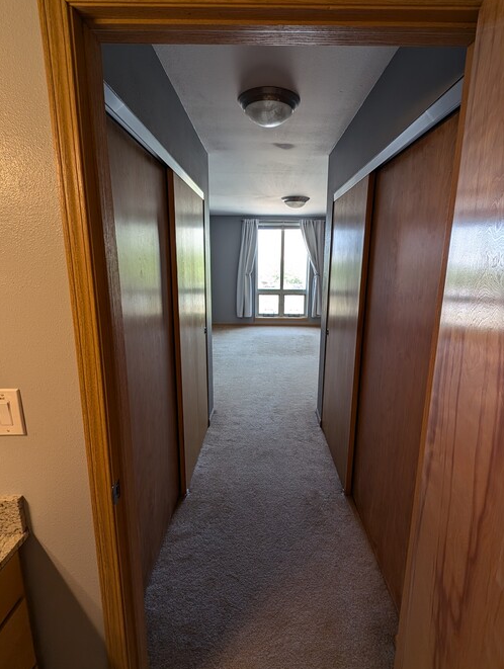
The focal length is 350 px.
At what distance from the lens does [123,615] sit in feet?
3.48

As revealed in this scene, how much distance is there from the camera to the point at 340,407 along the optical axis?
2.47 metres

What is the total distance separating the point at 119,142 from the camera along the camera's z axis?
1.26 m

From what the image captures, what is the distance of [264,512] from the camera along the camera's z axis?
218 cm

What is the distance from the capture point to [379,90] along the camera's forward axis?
1.69m

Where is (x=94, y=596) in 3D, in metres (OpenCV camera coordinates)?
(-0.46, 0.76, 1.05)

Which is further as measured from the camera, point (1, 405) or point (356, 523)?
point (356, 523)

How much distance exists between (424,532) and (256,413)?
2.64 m

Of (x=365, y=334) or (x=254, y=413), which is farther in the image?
(x=254, y=413)

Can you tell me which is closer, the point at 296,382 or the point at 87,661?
the point at 87,661

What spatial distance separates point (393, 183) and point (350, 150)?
2.87ft

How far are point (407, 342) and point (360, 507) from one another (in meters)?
1.21

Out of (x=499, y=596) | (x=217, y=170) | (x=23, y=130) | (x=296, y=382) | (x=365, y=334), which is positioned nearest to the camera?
(x=499, y=596)

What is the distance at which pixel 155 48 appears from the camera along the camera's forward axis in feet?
4.81

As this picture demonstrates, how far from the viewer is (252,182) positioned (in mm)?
4162

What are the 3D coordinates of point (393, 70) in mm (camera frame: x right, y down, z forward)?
(633, -1182, 1499)

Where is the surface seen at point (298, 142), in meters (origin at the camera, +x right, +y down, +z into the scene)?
(0.37, -1.53, 2.70)

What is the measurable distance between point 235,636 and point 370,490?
920 mm

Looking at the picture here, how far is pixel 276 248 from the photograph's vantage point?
7.29m

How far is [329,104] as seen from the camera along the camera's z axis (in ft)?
6.57

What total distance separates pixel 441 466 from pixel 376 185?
149 centimetres

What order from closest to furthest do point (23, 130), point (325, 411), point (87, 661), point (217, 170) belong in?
point (23, 130) → point (87, 661) → point (325, 411) → point (217, 170)

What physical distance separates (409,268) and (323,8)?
0.94m
